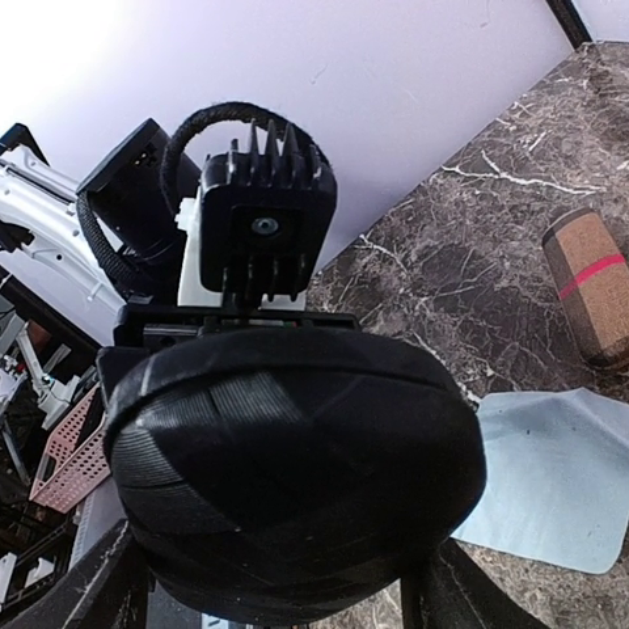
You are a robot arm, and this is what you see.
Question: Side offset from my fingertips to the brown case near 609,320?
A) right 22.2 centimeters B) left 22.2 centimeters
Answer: A

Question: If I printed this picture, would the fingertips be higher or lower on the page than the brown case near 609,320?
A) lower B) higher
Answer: A

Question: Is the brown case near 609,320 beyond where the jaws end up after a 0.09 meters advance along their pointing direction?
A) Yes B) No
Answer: A

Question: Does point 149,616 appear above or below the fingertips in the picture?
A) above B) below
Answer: B

